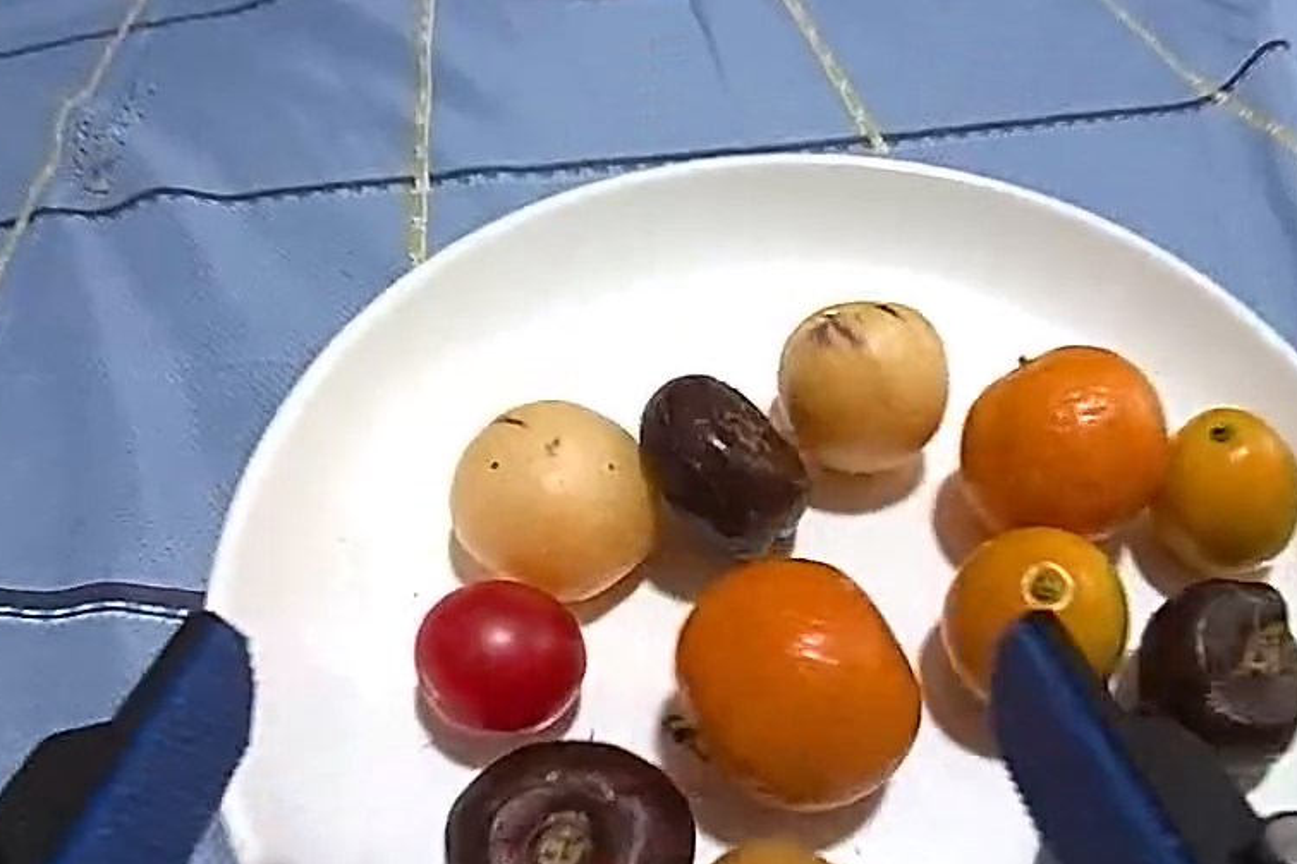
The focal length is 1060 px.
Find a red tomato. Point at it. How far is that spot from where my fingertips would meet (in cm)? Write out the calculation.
Where the fingertips would meet: at (617, 625), depth ~ 13.1 cm
Red tomato: at (495, 655), depth ~ 18.3 cm
Ahead = object depth - fingertip depth = 18.3 - 13.1 = 5.2 cm
Right of the fingertips ~ -2.2 cm
Down from the fingertips ~ 2.0 cm
Straight-line distance = sqrt(ahead**2 + right**2 + down**2) = sqrt(5.2**2 + (-2.2)**2 + 2.0**2) = 6.0 cm
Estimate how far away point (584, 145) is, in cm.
36.6
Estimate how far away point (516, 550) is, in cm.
20.4
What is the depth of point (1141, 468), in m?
0.198
